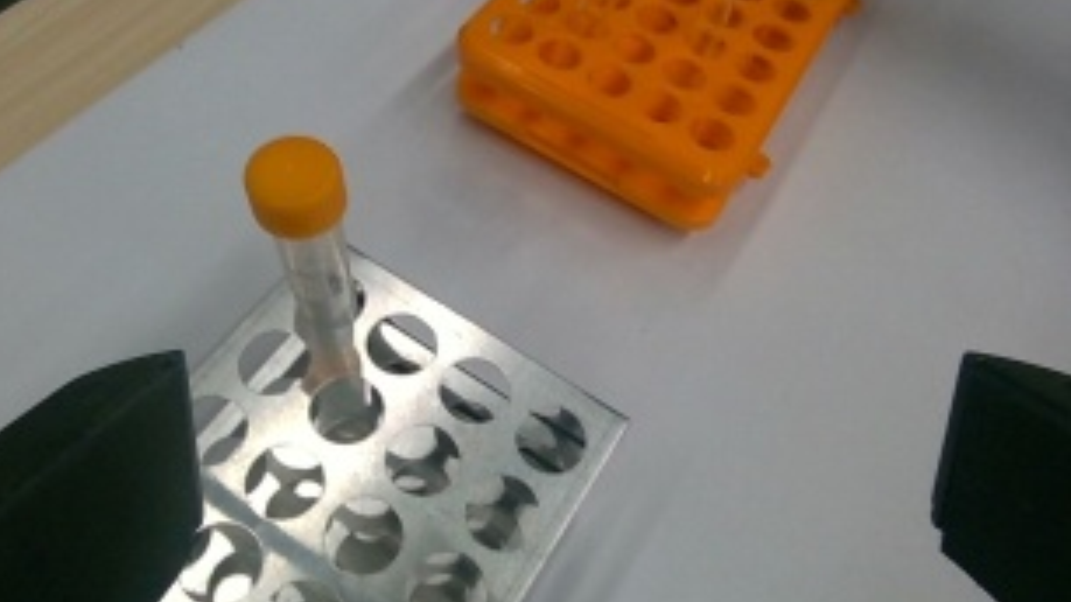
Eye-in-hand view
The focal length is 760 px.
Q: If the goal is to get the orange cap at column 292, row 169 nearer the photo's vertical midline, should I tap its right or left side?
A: left
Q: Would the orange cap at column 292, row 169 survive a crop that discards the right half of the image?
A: yes
